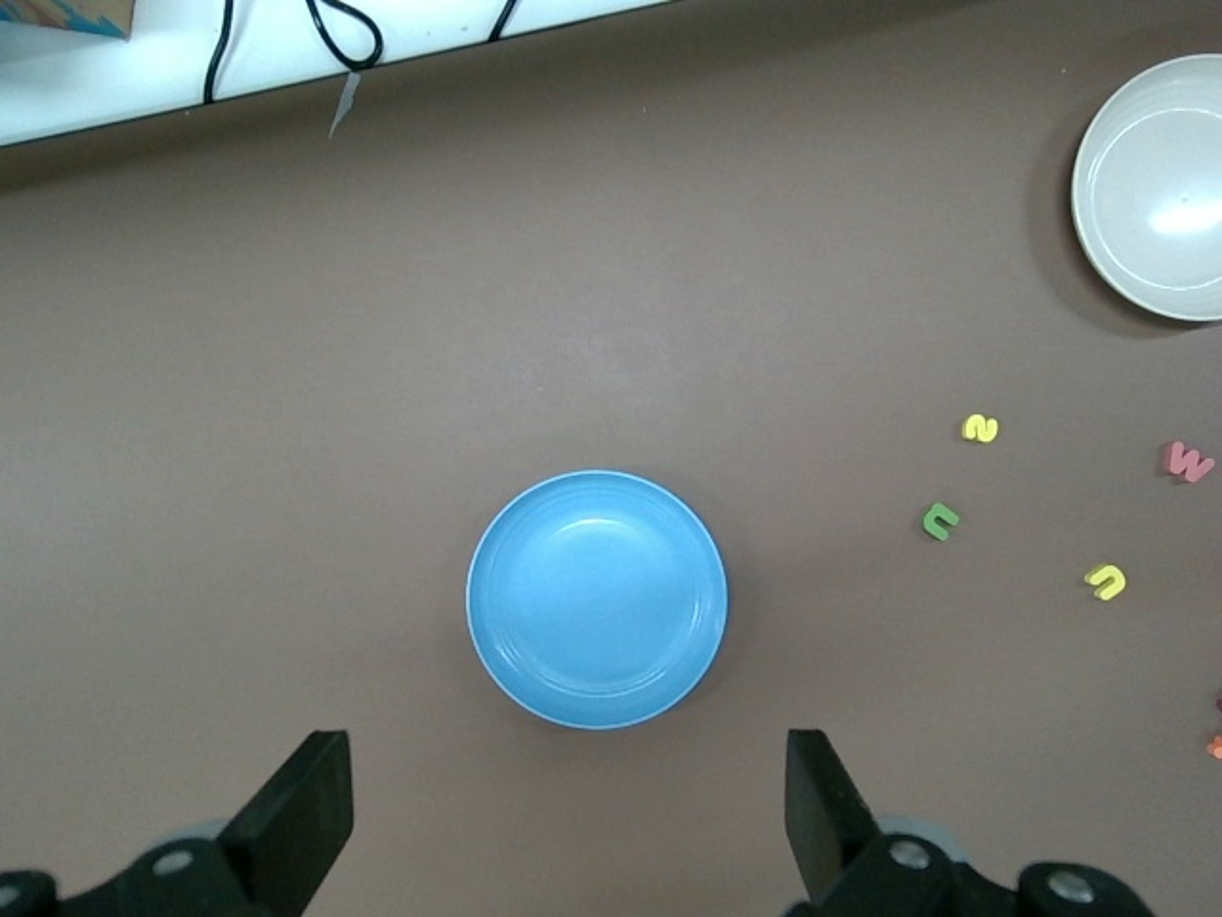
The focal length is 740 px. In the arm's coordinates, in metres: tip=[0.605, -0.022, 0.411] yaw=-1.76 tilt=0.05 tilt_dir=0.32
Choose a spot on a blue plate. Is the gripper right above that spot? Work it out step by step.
Blue plate: pixel (596, 583)
Spot straight below the gripper: (616, 522)
Error right in the picture ≈ -0.016 m
Error up in the picture ≈ -0.047 m
Picture right, in the arm's axes = (cos(yaw), sin(yaw)) = (cos(-1.76), sin(-1.76)) = (-0.188, -0.982)
Picture up, in the arm's axes = (-sin(yaw), cos(yaw)) = (0.982, -0.188)
Move = error right × picture right + error up × picture up = -0.016 × (-0.188, -0.982) + (-0.047) × (0.982, -0.188) = (-0.043, 0.025) m
New position = tip + move = (0.605, -0.022) + (-0.043, 0.025) = (0.562, 0.003) m
Length of the move = √((-0.043)² + 0.025²) = 0.050 m
Lined up (within 0.02 m)? 0.050 ≥ 0.02, so no
